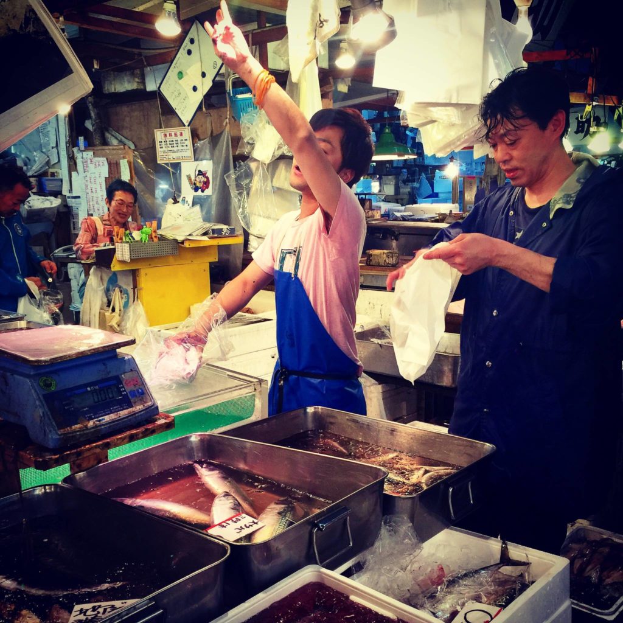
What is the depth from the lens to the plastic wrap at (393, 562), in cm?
168.4
